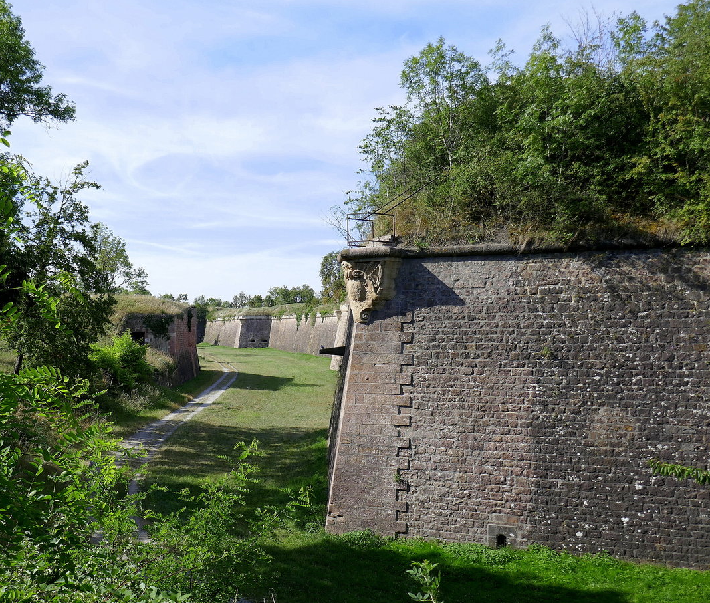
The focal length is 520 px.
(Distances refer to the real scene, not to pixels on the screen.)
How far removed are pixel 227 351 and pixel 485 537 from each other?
3877 centimetres

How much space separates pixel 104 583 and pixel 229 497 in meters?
2.06

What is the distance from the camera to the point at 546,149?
30.0ft

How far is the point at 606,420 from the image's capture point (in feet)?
26.3

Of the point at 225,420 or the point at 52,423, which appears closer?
the point at 52,423

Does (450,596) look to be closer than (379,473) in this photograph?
Yes

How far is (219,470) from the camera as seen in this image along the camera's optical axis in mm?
12118

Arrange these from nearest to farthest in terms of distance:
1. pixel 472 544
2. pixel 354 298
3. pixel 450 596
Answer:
pixel 450 596
pixel 472 544
pixel 354 298

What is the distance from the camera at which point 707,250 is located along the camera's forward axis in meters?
7.97

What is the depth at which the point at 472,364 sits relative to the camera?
347 inches

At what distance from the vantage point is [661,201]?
27.2ft

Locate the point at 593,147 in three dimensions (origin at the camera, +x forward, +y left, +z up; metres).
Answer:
(9.11, -4.17, 2.68)

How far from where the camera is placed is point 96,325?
1323 cm

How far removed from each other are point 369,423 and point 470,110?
726 centimetres

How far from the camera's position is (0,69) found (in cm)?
1236

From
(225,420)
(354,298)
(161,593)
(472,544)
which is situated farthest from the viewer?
(225,420)

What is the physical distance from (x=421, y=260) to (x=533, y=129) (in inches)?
123

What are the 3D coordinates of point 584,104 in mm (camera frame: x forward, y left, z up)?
(9087, -4000, 3419)

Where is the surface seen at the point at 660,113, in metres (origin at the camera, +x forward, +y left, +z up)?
(8.64, -5.08, 3.12)

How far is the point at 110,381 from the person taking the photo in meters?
17.9

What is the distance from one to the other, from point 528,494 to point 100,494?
633 cm

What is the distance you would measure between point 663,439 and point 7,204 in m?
8.56

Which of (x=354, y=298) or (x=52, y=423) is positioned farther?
(x=354, y=298)
